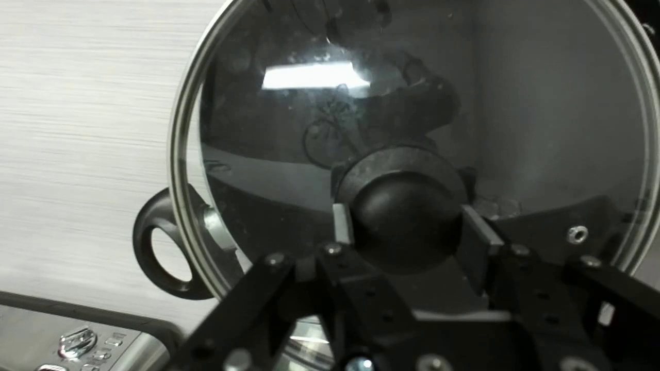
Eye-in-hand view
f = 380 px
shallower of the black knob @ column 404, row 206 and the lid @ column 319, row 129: black knob
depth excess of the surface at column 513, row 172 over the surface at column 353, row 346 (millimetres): 79
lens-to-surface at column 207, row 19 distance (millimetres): 299
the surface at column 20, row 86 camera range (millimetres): 356
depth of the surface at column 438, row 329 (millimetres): 91
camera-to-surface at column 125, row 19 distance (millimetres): 313
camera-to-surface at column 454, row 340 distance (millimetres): 89
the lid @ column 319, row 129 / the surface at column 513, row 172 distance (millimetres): 95
